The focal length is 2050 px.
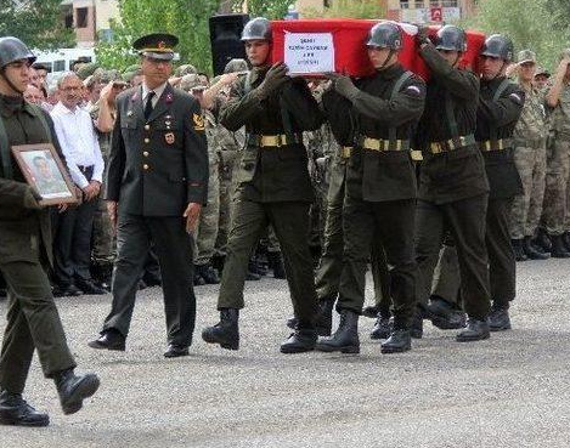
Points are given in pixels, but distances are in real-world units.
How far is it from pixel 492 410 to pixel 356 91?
2.80 m

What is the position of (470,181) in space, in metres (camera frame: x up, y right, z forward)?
(0.29, 1.26, 13.95)

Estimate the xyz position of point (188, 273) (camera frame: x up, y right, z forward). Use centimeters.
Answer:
(-32, -62, 1330)

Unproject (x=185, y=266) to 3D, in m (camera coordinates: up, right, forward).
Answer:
(-0.28, -0.64, 13.27)

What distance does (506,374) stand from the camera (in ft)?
39.7

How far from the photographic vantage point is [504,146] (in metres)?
14.7

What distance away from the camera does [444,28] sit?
1395cm

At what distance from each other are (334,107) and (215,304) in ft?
12.6

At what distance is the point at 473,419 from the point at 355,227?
2.94 metres

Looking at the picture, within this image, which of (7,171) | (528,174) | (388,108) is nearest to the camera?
(7,171)

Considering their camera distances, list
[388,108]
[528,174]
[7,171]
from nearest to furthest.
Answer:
[7,171]
[388,108]
[528,174]

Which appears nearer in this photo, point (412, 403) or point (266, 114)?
point (412, 403)

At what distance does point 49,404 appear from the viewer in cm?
1120

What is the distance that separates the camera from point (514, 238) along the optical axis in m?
20.9

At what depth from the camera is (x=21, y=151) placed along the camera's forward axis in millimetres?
10440

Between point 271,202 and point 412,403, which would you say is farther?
point 271,202

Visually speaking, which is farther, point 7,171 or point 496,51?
point 496,51

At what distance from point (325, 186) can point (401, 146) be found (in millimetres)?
5232

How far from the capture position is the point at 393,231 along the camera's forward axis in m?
13.2

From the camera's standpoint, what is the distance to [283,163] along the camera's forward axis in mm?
13162

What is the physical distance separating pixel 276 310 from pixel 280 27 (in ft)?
11.6

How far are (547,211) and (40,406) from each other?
36.4 feet

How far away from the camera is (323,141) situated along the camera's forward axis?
18392 mm
